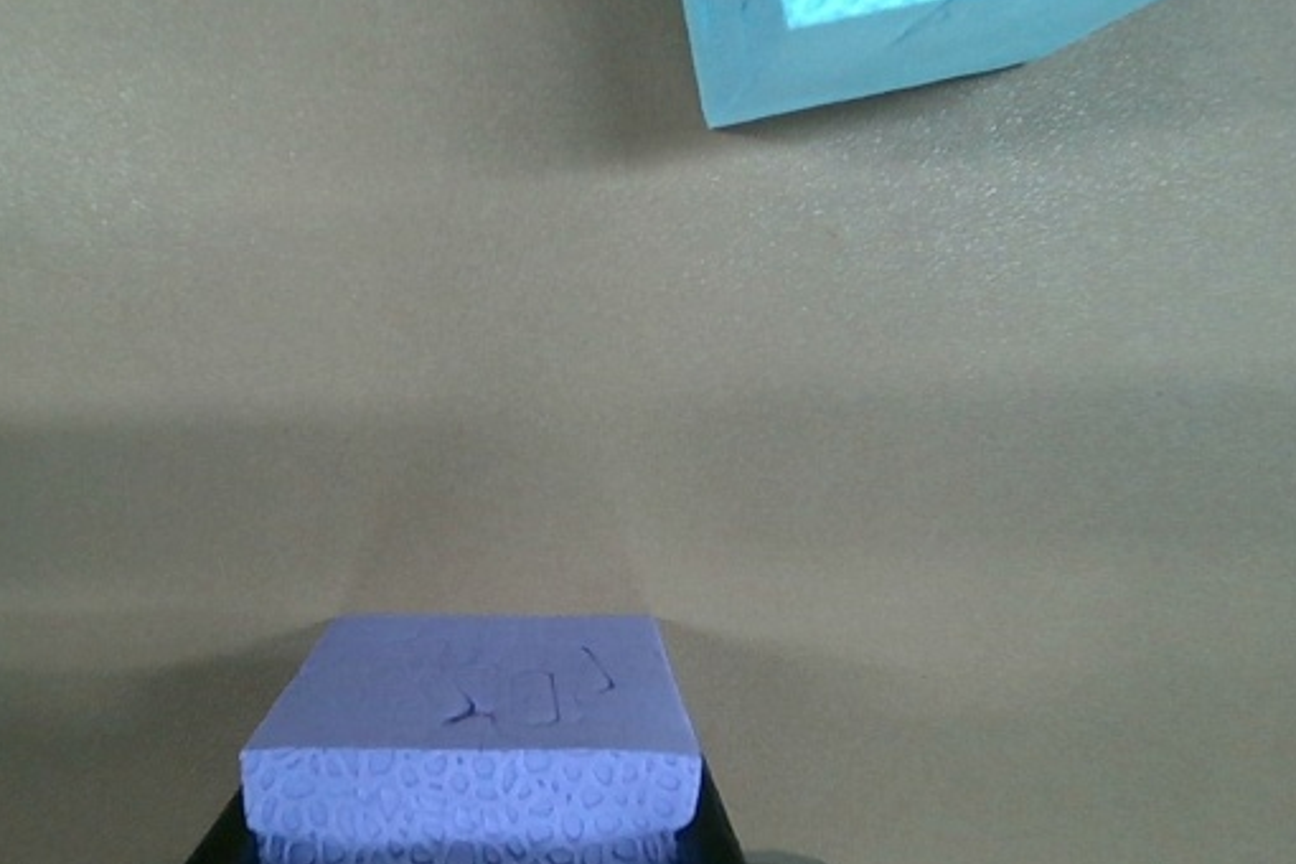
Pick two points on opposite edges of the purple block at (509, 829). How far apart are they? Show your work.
True span ≈ 5.6 cm
Edges: (255, 829), (677, 829)
Span in the image = 677 - 255 = 422 px
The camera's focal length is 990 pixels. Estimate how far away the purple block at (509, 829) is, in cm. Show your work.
Depth = focal length · true span / span in the image = 990 · 5.6 / 422 = 13.1 cm
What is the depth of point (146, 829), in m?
0.19
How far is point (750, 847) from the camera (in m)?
0.19
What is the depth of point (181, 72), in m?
0.17
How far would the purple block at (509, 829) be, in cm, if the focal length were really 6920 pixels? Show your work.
Depth = focal length · true span / span in the image = 6920 · 5.6 / 422 = 91.8 cm
